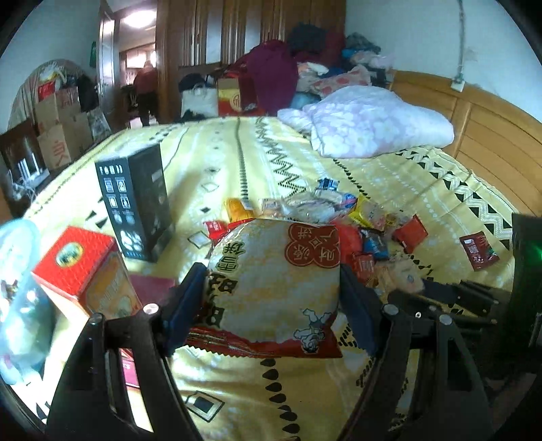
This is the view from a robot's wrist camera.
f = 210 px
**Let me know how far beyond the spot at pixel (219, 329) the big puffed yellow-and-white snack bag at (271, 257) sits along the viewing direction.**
2.6cm

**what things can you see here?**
snack packets, boxes, a bed, piled clothes, gripper

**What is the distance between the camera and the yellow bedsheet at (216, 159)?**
67.4cm

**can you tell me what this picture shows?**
a black gripper is holding a puffy packet over a bed with a patterned sheet, with boxes and small packets lying around and a heap of clothes at the back.

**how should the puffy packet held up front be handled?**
grip it gently, don't squeeze hard

